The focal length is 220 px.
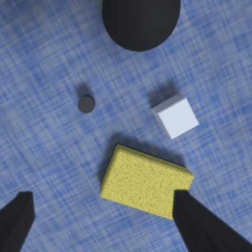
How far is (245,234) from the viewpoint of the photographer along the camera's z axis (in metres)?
0.30

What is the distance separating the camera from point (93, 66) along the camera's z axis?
23.5 centimetres

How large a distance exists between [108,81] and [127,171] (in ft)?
0.32

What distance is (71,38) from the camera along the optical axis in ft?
0.74

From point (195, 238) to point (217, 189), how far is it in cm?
22.5

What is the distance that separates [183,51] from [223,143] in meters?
0.12

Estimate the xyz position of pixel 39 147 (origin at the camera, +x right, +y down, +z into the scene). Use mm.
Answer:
(-98, 25, 247)

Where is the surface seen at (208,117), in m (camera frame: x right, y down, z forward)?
(0.093, -0.010, 0.261)

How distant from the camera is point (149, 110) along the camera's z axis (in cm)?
25.2

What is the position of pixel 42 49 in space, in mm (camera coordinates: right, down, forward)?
(-87, -80, 226)

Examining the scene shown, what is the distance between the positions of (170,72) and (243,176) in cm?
15.6

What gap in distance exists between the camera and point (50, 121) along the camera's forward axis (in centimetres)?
24.2

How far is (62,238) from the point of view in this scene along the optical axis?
0.27 m

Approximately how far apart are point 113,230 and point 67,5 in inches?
10.32

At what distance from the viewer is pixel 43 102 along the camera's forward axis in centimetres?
23.7

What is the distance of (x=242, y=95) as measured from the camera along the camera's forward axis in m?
0.26

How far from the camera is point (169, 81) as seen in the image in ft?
0.81
